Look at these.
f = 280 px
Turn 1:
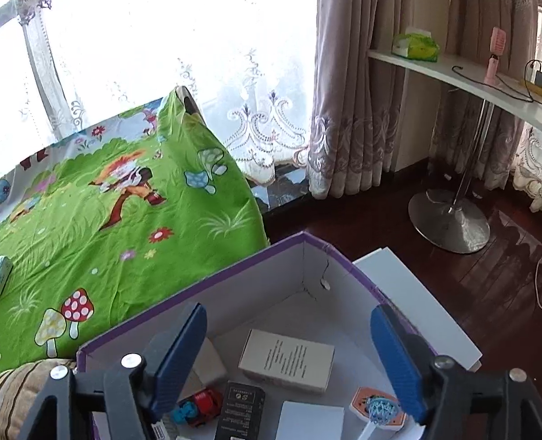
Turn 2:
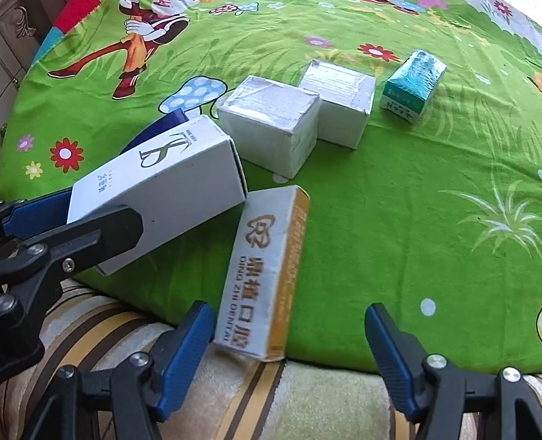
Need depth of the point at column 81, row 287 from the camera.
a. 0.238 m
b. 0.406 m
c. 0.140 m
c. 0.140 m
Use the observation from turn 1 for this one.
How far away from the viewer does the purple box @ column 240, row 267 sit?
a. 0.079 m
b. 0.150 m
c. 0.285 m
c. 0.285 m
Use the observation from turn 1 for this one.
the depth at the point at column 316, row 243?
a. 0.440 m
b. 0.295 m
b. 0.295 m
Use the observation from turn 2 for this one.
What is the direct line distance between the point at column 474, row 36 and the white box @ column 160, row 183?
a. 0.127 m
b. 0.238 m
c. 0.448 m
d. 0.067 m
c. 0.448 m
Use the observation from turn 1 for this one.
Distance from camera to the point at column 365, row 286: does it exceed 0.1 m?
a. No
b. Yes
b. Yes
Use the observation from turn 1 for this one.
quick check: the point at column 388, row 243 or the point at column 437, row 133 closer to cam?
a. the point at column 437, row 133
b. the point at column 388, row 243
b. the point at column 388, row 243
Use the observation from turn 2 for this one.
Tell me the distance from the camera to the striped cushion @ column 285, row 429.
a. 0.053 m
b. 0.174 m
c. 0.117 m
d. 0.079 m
d. 0.079 m
